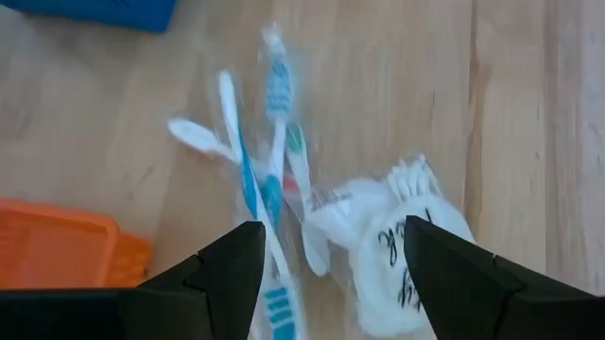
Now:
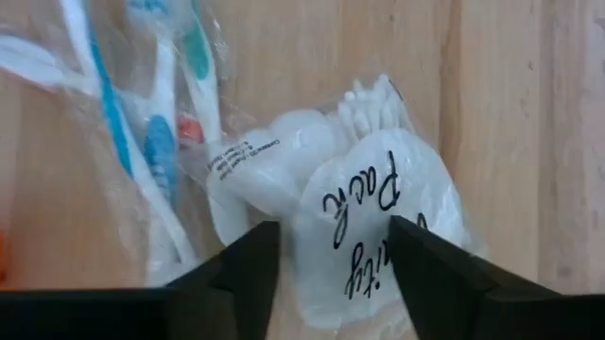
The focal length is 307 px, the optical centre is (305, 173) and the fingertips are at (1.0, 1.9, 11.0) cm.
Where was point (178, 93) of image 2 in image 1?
[284, 161]
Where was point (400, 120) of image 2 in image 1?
[433, 190]
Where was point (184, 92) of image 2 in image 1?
[286, 160]
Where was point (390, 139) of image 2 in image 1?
[425, 201]
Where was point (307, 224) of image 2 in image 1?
[368, 251]
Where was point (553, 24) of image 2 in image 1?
[555, 127]
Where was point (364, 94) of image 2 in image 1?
[406, 169]
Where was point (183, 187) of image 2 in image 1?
[286, 223]
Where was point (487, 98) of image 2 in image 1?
[503, 177]
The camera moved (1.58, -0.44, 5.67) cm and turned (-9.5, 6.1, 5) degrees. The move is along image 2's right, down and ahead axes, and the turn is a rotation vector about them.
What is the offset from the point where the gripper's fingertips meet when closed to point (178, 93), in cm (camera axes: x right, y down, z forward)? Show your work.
Match in image 1: (284, 161)
Lens distortion: small
Corrected for the turn = (284, 161) rotated by (9.5, -6.1, -5) degrees = (247, 112)
Shift in x = 247 − 178 = 69 px
Pixels from centre = 247 − 305 = -58 px
Depth = (focal length × move right − pixels from centre × move ahead) ÷ shift = (307 × 1.58 − (-58) × 5.67) ÷ 69 = (485.06 − (-328.86)) ÷ 69 = 813.92 ÷ 69 = 11.8 cm
Right of the camera = (x − centre x) × depth ÷ focal length = (178 − 305) × 11.8 ÷ 307 = -4.9 cm
Down from the camera = (y − centre y) × depth ÷ focal length = (93 − 173) × 11.8 ÷ 307 = -3.1 cm
From the fingertips = (right, down, depth) − fingertips = (-4.9, -3.1, 11.8) − (1.0, 1.9, 11.0) = (-5.9, -5.0, 0.8) cm
Is that point where the fingertips would close? no
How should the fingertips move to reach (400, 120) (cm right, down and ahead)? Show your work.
Match in image 1: (433, 190)
Lens distortion: small, but the point shifts too little to triangulate reliably
Depth ≈ 12.4 cm
Right of the camera = (x − centre x) × depth ÷ focal length = (400 − 305) × 12.4 ÷ 307 = 3.8 cm
Down from the camera = (y − centre y) × depth ÷ focal length = (120 − 173) × 12.4 ÷ 307 = -2.1 cm
From the fingertips = (right, down, depth) − fingertips = (3.8, -2.1, 12.4) − (1.0, 1.9, 11.0) = (2.8, -4.0, 1.4) cm
Is that point where the fingertips would close? no
